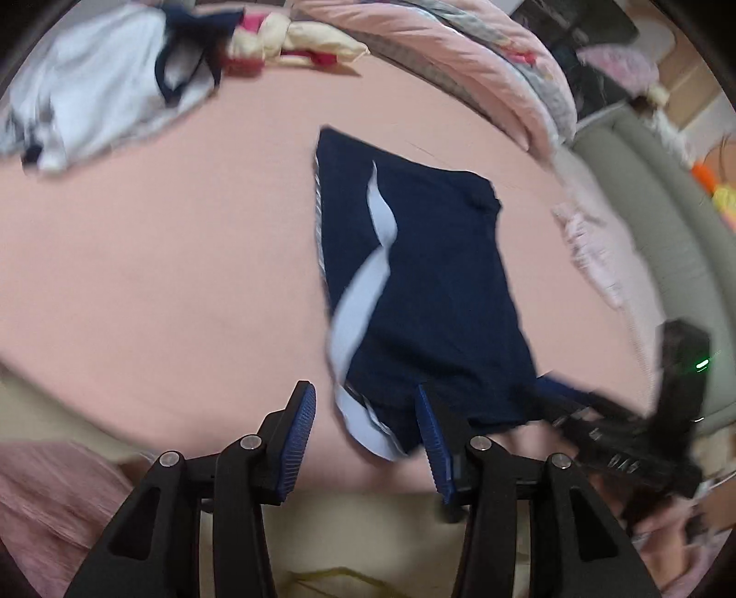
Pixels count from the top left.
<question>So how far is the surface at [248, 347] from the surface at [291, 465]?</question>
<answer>80 mm</answer>
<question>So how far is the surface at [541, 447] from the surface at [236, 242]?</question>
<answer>296 mm</answer>
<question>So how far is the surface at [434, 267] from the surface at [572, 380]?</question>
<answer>235 mm</answer>
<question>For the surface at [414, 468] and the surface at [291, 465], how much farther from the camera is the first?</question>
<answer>77 mm</answer>
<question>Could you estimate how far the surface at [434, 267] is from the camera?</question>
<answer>213 mm</answer>
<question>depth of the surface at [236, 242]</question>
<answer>159 mm</answer>
